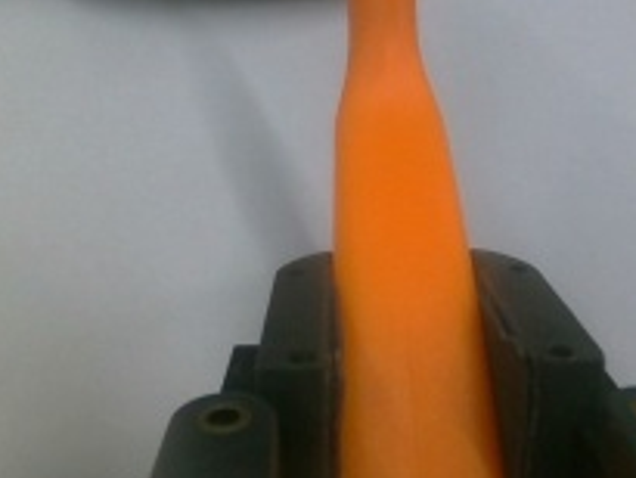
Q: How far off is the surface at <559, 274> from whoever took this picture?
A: 19.2 centimetres.
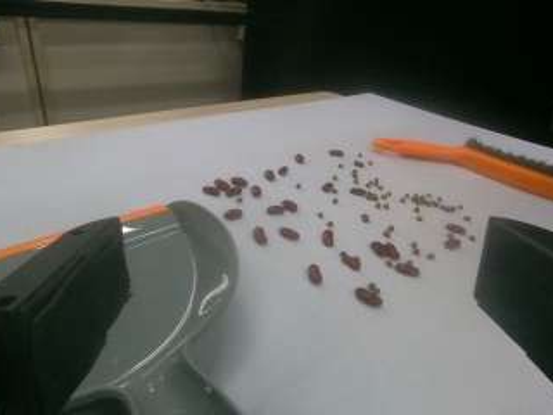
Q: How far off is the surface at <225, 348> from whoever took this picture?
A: 18.8 centimetres.
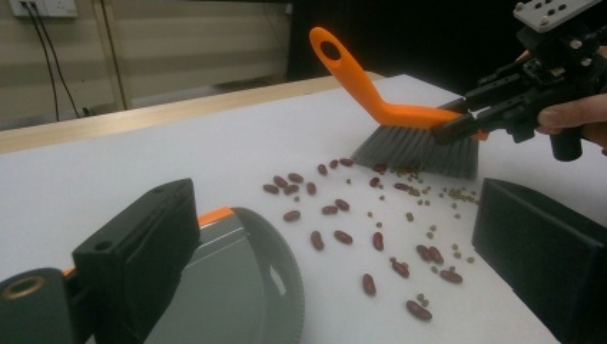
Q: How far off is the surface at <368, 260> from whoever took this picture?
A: 24.2 centimetres.
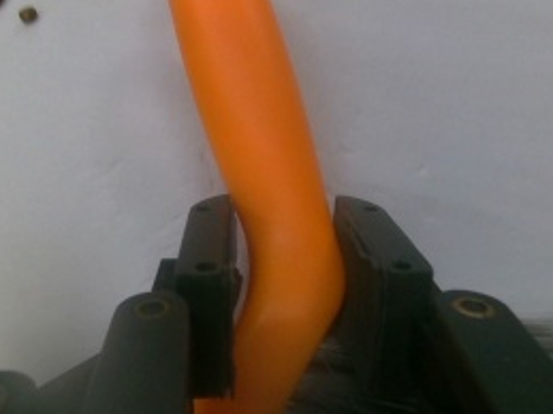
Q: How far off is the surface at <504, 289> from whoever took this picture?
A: 11.7 centimetres.
